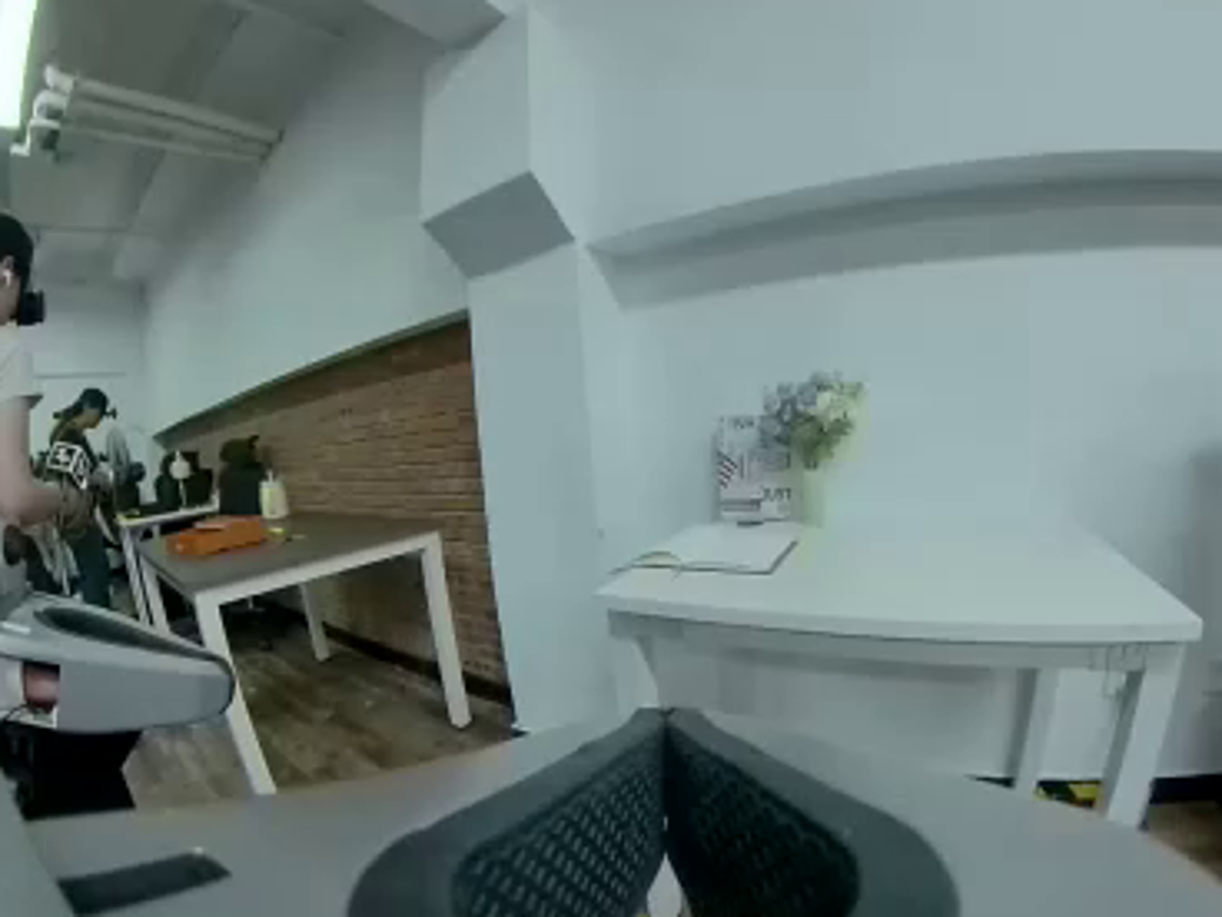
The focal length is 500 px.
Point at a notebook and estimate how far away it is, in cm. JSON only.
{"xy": [712, 546], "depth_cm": 92.5}
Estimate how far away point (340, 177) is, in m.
1.813
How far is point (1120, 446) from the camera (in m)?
0.852
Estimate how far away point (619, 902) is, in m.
0.081
